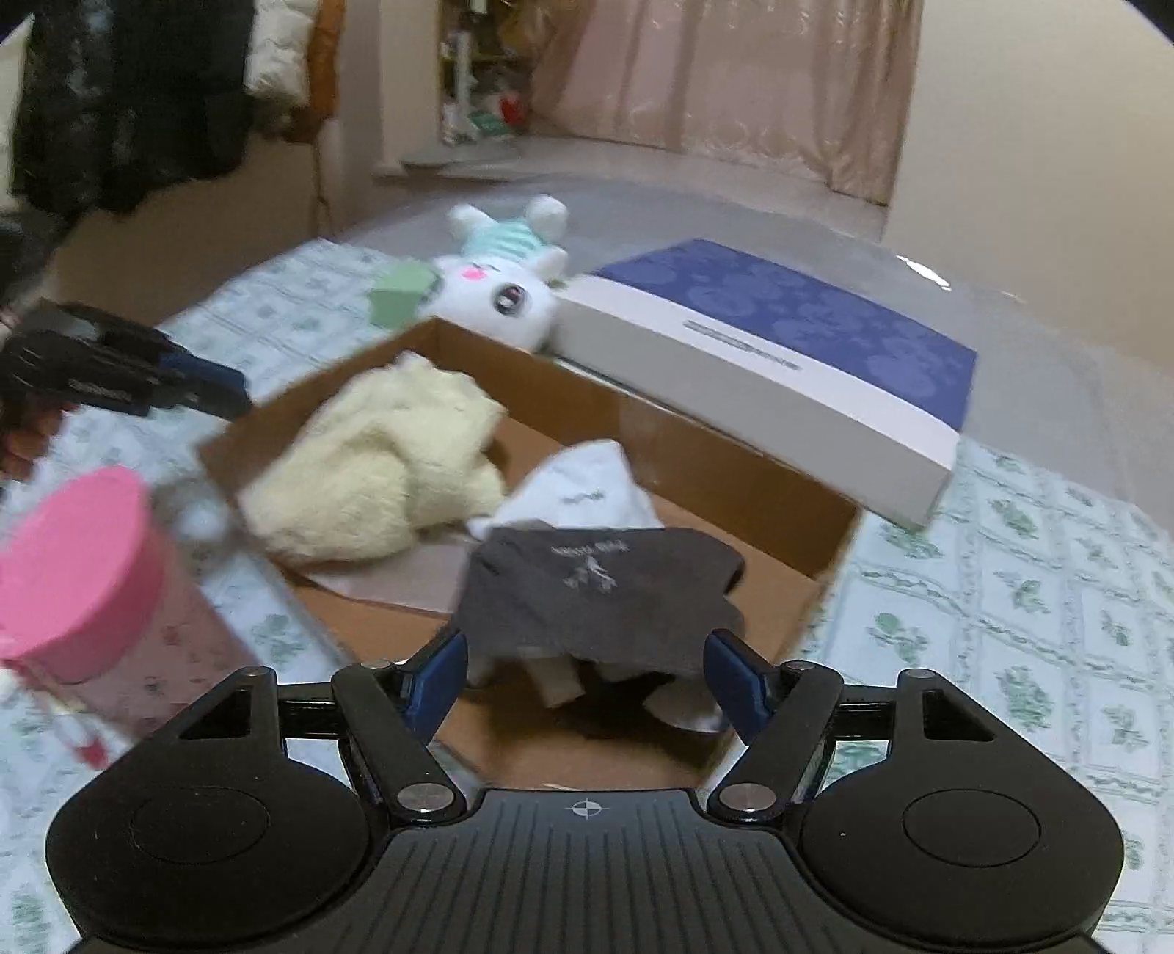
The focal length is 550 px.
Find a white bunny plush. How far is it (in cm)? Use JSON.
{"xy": [505, 287], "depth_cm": 40.7}
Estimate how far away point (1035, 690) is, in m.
0.237
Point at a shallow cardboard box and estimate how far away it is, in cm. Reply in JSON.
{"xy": [734, 470], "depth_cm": 30.0}
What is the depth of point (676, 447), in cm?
31.8
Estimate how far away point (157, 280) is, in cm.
101.4
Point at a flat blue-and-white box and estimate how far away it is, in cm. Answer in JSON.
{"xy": [778, 368], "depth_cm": 36.7}
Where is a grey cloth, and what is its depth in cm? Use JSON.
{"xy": [594, 595], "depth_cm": 22.9}
